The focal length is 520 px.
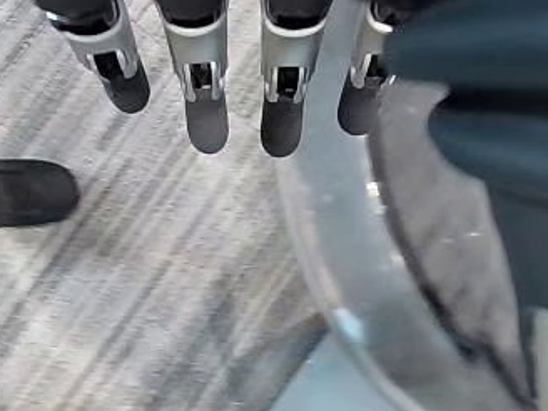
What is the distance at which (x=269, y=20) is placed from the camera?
13.3 centimetres

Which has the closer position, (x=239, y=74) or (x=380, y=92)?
(x=380, y=92)

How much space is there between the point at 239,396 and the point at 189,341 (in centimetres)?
9.9

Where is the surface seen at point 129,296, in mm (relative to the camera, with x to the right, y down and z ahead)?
(-167, 106, 589)

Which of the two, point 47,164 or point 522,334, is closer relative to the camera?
point 522,334

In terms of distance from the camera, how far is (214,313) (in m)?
0.621

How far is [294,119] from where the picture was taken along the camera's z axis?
6.95 inches

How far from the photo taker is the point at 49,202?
21.36 inches

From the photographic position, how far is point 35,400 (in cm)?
55.5

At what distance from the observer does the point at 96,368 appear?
0.575 m

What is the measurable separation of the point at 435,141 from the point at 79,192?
21.92 inches

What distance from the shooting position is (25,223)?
0.536 meters

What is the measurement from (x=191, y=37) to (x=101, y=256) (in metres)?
0.482

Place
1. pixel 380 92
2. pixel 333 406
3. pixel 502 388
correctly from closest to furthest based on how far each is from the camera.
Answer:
1. pixel 380 92
2. pixel 502 388
3. pixel 333 406

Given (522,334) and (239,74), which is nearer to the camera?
(522,334)

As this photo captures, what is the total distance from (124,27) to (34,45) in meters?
0.494

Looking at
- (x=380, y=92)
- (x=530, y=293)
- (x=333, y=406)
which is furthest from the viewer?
(x=333, y=406)

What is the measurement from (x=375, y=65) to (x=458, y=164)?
8.3cm

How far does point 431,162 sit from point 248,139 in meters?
0.343

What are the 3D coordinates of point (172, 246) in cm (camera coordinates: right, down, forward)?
(-11.9, 4.9, 60.6)

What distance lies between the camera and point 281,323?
65.1 cm

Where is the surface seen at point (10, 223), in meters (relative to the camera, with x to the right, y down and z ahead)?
(-0.271, 0.019, 0.530)

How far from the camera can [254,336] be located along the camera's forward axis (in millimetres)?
638
